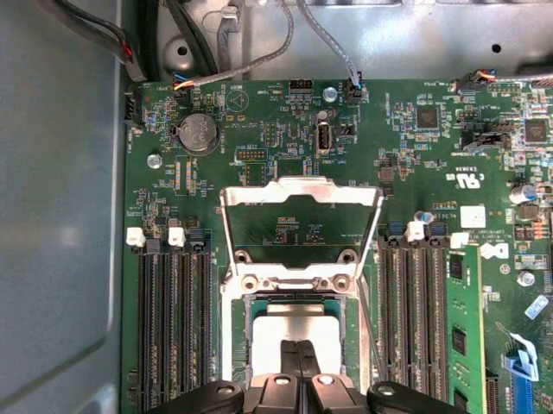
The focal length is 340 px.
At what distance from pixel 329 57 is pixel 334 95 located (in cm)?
3.4

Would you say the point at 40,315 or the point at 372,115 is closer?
the point at 40,315

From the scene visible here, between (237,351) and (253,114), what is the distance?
12.5 centimetres

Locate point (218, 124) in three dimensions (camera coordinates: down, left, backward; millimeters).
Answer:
(-47, 32, -183)

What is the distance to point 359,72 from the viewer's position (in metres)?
0.167

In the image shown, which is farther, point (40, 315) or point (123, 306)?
point (123, 306)

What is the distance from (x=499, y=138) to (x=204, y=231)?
6.22 inches

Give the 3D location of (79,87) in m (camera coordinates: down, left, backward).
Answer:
(-0.054, 0.086, -0.146)

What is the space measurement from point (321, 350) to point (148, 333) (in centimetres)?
8.9

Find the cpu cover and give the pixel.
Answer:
(301,192)

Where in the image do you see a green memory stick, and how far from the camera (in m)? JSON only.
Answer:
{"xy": [462, 328], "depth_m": 0.157}

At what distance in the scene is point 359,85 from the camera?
16.5 centimetres

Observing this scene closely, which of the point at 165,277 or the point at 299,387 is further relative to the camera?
the point at 165,277

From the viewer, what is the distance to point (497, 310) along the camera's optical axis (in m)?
0.176

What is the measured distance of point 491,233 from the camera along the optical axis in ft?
0.585

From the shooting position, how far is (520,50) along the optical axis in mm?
198

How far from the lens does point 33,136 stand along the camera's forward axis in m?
0.119

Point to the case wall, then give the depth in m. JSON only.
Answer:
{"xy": [60, 216], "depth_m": 0.134}

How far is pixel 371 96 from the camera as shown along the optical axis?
0.603 feet

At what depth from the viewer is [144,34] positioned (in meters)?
0.201
